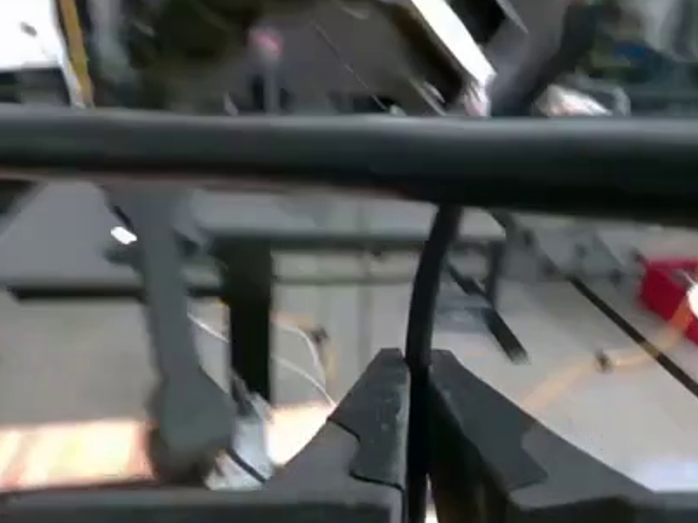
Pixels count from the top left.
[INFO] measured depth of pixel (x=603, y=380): 220.2 centimeters
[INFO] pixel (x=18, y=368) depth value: 199.2 centimeters
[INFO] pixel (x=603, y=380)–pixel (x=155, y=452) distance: 209.5 centimeters
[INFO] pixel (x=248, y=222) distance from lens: 80.9 centimeters
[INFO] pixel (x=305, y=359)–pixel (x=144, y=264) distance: 173.3 centimeters
